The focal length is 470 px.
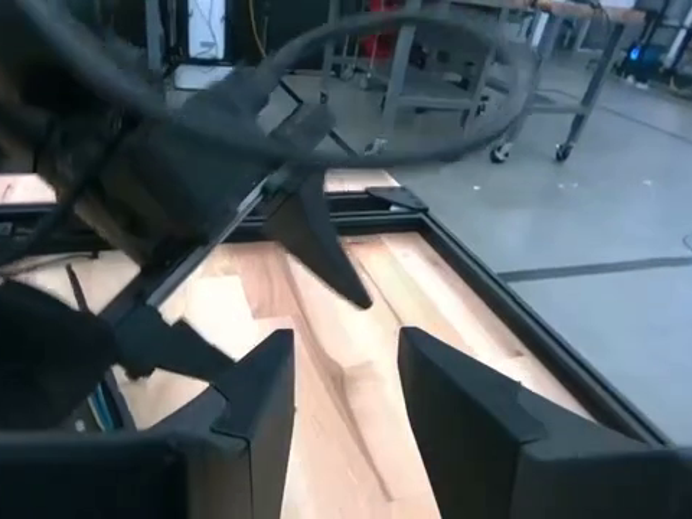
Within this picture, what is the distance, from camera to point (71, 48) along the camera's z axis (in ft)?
0.487

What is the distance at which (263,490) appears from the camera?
2.55 inches

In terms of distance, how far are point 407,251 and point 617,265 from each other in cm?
200.9

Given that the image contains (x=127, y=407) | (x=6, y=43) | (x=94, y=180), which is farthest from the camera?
(x=127, y=407)

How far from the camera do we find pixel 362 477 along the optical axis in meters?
0.308

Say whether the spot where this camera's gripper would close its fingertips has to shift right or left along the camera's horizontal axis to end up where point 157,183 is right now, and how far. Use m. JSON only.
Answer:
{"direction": "left", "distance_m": 0.076}

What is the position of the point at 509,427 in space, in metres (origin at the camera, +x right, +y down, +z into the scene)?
(0.021, 0.022, 0.063)

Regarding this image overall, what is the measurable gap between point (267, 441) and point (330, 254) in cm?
20.0

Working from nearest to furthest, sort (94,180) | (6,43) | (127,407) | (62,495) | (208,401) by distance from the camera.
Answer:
1. (62,495)
2. (208,401)
3. (6,43)
4. (94,180)
5. (127,407)

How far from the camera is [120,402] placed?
0.996 ft

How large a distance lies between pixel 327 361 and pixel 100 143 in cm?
26.8

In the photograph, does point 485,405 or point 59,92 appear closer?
point 485,405

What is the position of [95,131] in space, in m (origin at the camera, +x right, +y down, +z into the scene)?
(-0.098, -0.050, 0.174)

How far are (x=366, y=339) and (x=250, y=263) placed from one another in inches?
6.32

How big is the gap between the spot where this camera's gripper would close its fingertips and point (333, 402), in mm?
264

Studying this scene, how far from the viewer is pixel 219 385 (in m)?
0.071

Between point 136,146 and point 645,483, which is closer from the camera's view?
point 645,483

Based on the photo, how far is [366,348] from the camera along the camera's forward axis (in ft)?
1.356

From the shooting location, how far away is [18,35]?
144 millimetres

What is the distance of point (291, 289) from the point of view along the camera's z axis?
0.472m

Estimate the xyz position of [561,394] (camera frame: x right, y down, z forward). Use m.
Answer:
(0.176, 0.111, 0.399)

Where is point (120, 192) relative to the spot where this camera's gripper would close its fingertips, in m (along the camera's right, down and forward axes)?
(-0.095, -0.047, 0.077)

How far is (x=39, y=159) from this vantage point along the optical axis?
0.181 m

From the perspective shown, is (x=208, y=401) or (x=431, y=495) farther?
(x=431, y=495)

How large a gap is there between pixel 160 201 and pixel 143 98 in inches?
1.63

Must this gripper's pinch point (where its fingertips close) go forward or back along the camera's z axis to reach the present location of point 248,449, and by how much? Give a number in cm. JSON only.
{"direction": "back", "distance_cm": 5.5}

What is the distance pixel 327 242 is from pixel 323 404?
6.00 inches
